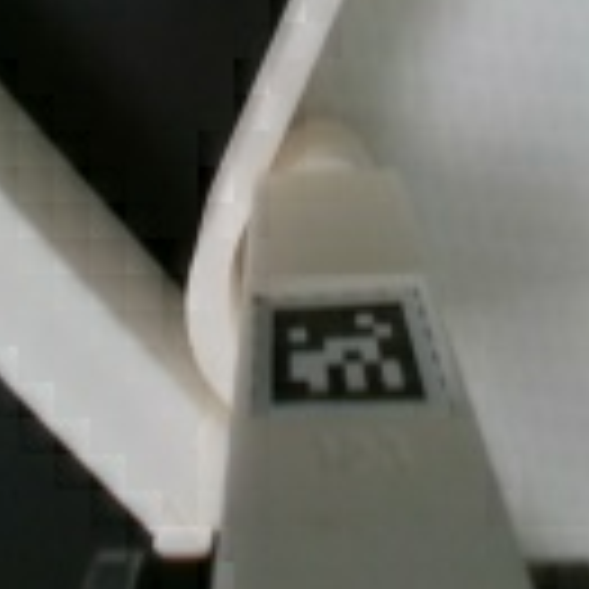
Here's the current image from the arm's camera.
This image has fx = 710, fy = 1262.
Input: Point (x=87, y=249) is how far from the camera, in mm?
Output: 161
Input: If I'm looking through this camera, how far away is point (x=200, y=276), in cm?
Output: 15.2
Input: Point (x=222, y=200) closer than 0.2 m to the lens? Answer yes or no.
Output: Yes
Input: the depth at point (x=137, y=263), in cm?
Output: 17.3
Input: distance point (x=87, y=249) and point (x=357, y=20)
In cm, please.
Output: 6.9
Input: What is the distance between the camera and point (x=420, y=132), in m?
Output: 0.173
